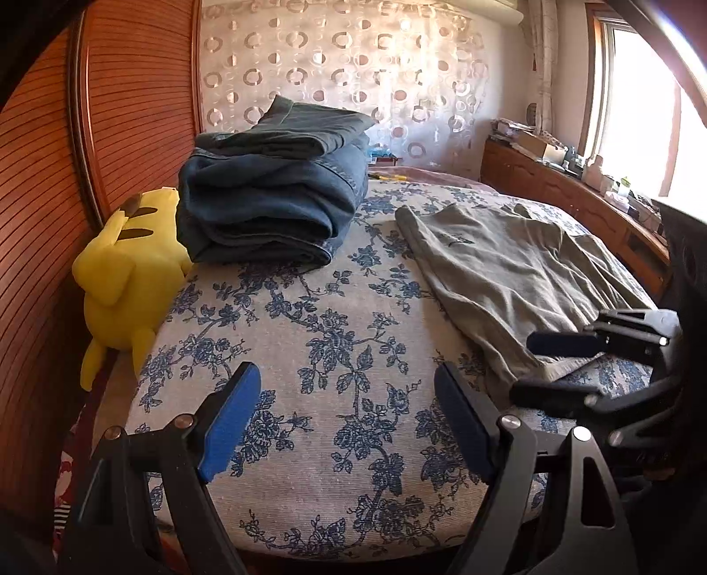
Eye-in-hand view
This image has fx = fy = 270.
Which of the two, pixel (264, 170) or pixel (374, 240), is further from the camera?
Pixel (374, 240)
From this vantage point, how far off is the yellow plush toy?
359 mm
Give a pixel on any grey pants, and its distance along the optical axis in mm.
(508, 274), 241 mm
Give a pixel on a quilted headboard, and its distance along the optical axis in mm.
Not in frame
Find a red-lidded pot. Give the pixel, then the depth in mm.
Not in the image
